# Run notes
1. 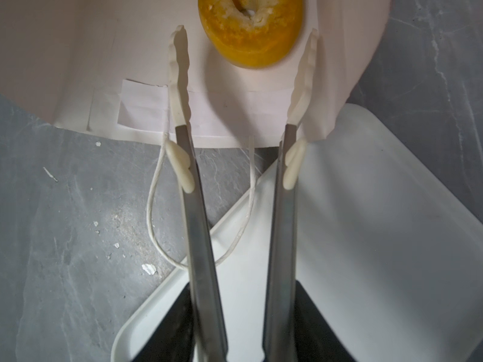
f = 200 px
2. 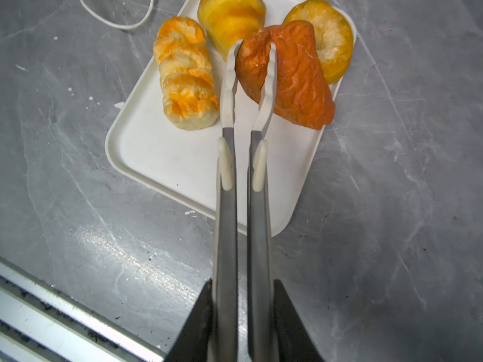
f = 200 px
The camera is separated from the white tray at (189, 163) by 236 millimetres.
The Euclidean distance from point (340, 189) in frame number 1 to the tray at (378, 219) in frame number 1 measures 43 millimetres.
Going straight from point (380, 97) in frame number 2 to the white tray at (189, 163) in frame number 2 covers 263 millimetres.
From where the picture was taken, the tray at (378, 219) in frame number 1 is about 187 millimetres away.
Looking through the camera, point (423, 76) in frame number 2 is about 281 millimetres away.
